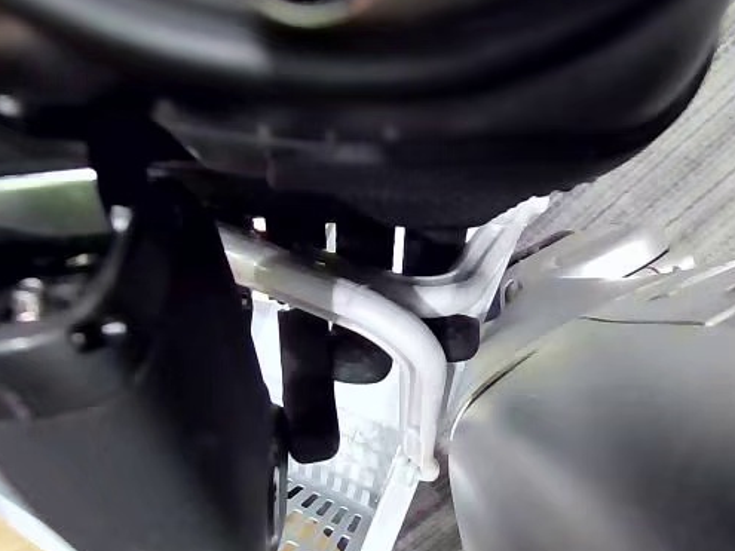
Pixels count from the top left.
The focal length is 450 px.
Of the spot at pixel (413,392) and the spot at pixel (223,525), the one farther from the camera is the spot at pixel (413,392).
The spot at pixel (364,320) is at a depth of 7.5 centimetres.
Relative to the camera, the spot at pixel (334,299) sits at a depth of 7.5 centimetres.
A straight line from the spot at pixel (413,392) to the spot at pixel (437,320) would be 1.6 centimetres long.
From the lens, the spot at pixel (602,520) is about 10.0 centimetres away.
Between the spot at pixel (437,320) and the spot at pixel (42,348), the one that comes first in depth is the spot at pixel (42,348).
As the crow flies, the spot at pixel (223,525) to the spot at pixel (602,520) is 8.6 centimetres.
